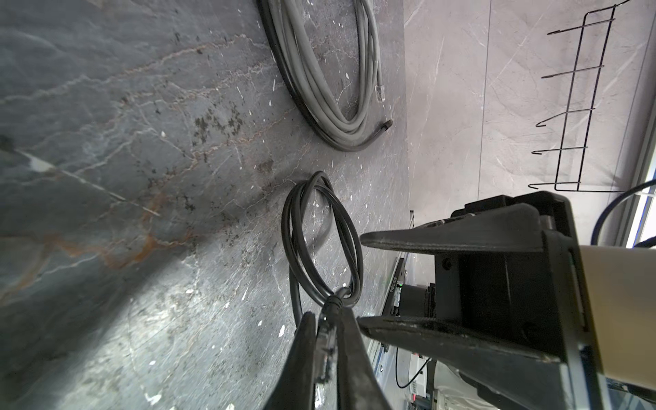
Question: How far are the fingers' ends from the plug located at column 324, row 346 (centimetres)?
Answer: 1.7 centimeters

